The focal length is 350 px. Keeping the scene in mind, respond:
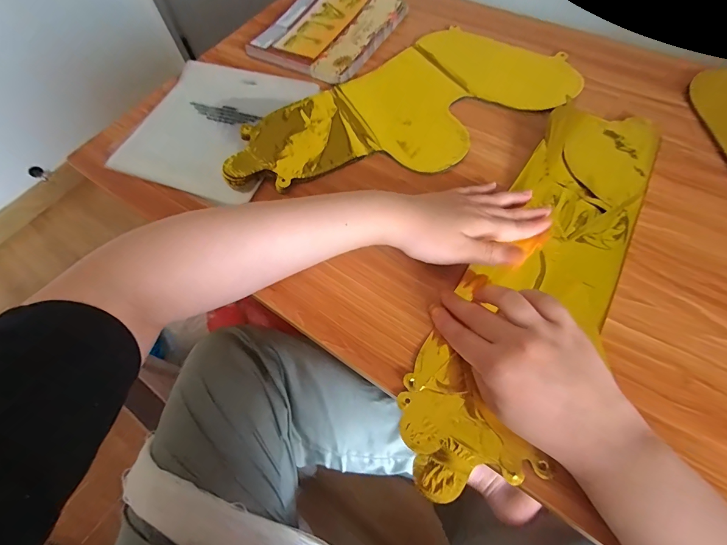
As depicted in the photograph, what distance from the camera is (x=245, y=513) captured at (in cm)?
40.3

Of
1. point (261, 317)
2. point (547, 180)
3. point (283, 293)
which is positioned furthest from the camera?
point (261, 317)

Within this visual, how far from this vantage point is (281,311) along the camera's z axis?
0.327m

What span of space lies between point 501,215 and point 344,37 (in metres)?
0.362

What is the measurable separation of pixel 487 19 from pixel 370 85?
0.227 meters

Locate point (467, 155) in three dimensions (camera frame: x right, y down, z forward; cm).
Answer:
(11.8, -13.3, 39.9)

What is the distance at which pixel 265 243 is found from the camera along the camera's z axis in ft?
0.930

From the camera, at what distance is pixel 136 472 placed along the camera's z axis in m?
0.441

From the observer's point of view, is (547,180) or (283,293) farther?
(547,180)

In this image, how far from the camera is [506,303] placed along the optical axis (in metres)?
0.270

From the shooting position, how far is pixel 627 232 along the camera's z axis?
33.9 cm

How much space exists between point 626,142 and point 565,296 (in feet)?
0.679

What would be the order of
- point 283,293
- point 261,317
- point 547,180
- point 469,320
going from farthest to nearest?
point 261,317 → point 547,180 → point 283,293 → point 469,320

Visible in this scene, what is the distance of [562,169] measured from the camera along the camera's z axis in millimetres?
375

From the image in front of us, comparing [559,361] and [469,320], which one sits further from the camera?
[469,320]

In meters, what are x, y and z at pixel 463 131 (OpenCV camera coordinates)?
(0.117, -0.166, 0.413)

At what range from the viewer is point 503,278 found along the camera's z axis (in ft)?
1.083

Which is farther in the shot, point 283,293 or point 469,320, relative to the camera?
point 283,293

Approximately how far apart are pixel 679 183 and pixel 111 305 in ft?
1.760

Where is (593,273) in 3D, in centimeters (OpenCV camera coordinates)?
(21.0, 0.1, 32.2)

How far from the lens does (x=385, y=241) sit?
30.9cm

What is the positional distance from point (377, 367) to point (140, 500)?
350 millimetres

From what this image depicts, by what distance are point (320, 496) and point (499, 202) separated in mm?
851
